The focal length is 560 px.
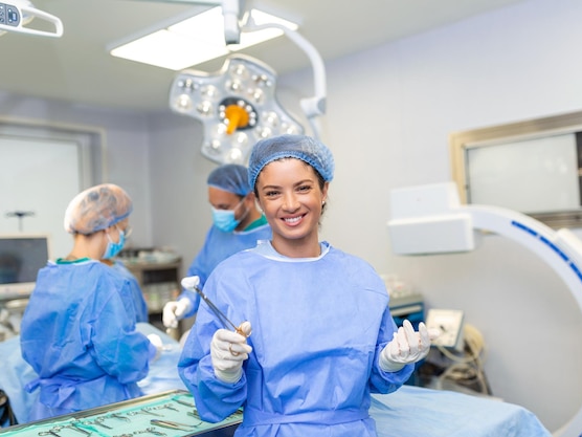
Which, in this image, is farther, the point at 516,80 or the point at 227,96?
the point at 516,80

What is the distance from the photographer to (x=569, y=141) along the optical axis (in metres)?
2.88

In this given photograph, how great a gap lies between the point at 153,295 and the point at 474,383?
2.60m

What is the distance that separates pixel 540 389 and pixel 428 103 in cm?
173

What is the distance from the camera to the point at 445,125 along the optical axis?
3333mm

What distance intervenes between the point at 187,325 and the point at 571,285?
9.93 ft

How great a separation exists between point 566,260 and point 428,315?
3.20 feet

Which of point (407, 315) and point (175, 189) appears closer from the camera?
point (407, 315)

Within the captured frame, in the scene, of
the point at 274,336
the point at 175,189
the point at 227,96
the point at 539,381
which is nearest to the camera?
the point at 274,336

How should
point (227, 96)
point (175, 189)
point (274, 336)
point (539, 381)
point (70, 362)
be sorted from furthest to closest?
point (175, 189), point (539, 381), point (227, 96), point (70, 362), point (274, 336)

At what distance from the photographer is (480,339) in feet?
10.3

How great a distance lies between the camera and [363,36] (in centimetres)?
342

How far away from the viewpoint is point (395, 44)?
3.56 metres

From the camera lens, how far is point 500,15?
10.1 ft

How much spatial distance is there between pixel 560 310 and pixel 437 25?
5.72ft

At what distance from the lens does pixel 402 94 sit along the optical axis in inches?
139

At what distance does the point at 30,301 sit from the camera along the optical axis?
6.36 feet

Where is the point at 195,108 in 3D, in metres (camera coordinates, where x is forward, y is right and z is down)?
(2.48, -0.42, -0.48)

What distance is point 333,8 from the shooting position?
2.96 meters

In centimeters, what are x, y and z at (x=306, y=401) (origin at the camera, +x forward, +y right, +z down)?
(123, 3, 40)

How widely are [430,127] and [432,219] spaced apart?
3.49 feet

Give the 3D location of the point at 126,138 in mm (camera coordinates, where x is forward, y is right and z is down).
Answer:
(4312, -1260, -608)

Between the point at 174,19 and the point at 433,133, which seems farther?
the point at 433,133
